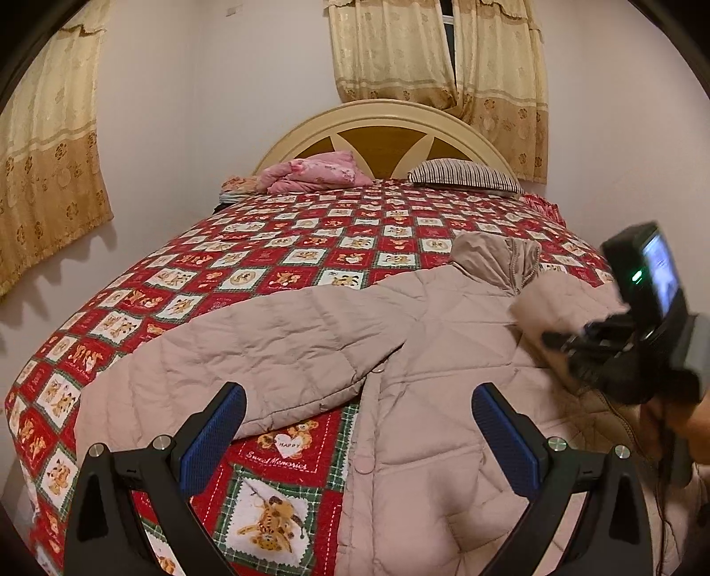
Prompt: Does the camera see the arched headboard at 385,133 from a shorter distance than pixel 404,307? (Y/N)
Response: N

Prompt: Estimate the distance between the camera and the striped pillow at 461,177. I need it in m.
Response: About 1.24 m

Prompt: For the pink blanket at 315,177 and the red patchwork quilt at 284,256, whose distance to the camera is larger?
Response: The pink blanket

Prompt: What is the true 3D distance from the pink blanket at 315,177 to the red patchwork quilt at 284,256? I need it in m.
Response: About 0.87 m

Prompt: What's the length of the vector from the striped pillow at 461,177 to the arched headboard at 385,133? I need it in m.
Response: About 0.58 m

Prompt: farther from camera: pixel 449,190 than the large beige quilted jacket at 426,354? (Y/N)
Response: Y

